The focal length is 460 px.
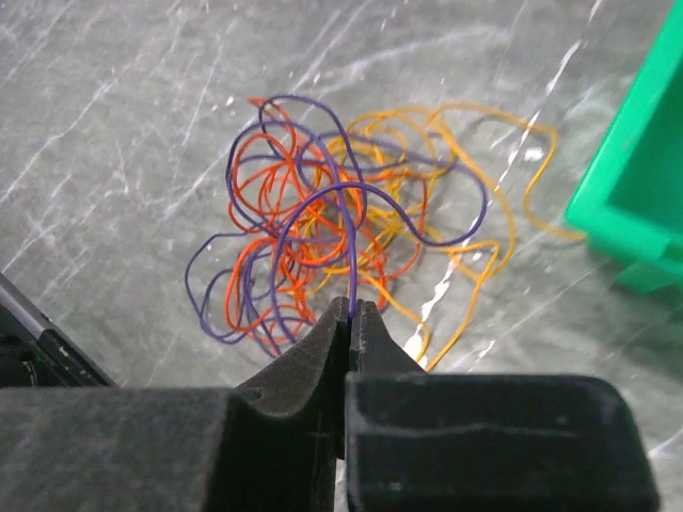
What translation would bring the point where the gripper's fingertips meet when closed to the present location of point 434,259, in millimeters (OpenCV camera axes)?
(46, -16, 99)

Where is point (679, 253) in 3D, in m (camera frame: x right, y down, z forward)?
(0.105, -0.001, 0.136)

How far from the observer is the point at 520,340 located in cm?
22.4

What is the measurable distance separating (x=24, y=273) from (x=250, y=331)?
226 millimetres

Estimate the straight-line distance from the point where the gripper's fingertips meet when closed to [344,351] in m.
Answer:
0.043

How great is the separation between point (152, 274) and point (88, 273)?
0.209ft

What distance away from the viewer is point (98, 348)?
344mm

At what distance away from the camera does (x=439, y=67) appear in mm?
263

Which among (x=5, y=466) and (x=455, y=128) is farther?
(x=455, y=128)

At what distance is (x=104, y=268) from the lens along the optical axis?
35.3 centimetres

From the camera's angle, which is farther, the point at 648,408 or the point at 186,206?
the point at 186,206

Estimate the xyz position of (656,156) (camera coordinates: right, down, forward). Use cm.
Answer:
(15.0, -4.7, 20.8)

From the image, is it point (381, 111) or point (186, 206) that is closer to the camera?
point (381, 111)

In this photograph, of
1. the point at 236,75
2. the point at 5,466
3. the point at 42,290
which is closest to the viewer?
the point at 5,466

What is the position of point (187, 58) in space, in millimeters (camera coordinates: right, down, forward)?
(-113, -146, 347)

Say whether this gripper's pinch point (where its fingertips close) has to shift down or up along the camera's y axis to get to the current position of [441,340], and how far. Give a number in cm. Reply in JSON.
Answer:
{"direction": "down", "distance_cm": 2.7}

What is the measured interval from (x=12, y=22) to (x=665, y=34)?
0.530 meters

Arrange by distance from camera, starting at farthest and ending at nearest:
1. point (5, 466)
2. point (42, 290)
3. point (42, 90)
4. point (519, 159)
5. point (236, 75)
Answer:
1. point (42, 90)
2. point (42, 290)
3. point (236, 75)
4. point (519, 159)
5. point (5, 466)

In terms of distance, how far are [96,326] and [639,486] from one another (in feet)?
1.234

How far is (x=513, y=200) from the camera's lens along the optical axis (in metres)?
0.235

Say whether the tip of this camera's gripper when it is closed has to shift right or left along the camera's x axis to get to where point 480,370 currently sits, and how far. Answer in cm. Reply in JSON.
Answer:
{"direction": "right", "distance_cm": 6.6}

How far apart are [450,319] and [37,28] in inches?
17.62

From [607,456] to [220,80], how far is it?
346 millimetres

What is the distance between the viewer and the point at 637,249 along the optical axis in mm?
138

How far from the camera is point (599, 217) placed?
14.4cm

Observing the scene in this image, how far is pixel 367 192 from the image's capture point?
0.268 metres

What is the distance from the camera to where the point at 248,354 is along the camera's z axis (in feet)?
0.951
